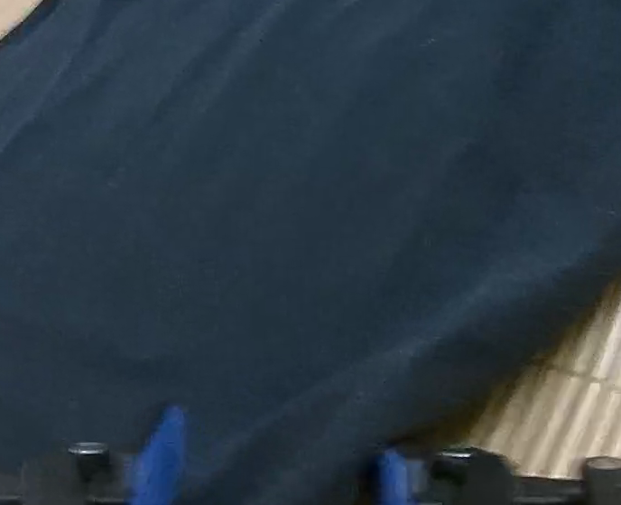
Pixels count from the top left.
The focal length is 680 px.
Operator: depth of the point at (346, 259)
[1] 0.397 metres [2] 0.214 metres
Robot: 2
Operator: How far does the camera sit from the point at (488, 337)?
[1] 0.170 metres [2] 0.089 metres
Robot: 1
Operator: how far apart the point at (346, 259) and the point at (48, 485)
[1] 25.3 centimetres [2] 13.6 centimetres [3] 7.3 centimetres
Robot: 2
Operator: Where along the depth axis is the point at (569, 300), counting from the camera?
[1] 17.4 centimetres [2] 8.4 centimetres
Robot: 1
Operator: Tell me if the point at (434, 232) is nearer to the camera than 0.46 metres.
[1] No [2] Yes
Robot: 2
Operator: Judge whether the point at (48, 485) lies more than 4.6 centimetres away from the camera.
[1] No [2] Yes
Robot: 2
